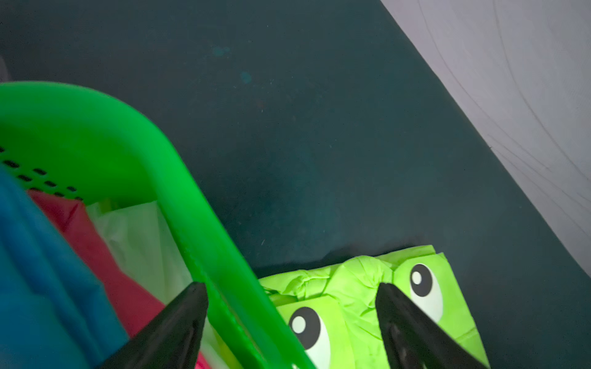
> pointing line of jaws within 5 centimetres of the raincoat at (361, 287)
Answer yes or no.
No
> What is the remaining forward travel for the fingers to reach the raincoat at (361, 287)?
6.7 centimetres
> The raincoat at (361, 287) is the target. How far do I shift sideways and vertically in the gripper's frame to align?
6.3 centimetres right, 8.1 centimetres down
